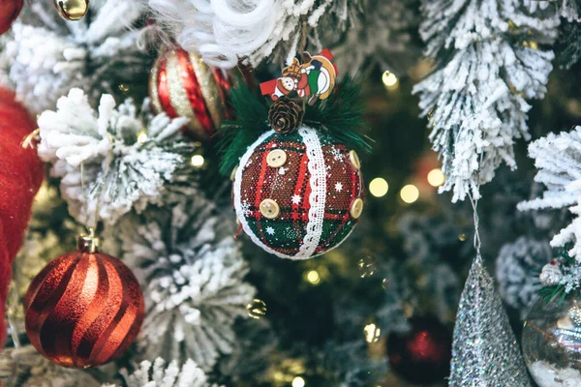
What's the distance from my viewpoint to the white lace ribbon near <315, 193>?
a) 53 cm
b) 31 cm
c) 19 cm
a) 53 cm
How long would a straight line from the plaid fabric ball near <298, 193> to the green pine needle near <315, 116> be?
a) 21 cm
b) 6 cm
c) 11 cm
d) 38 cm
b) 6 cm
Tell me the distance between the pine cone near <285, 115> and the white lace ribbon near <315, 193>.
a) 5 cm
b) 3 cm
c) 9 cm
a) 5 cm
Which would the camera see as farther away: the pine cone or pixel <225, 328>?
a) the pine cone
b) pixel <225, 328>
b) pixel <225, 328>
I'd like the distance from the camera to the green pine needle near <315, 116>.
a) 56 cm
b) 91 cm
a) 56 cm
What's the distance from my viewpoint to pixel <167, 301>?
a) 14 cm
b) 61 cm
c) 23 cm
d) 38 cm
b) 61 cm
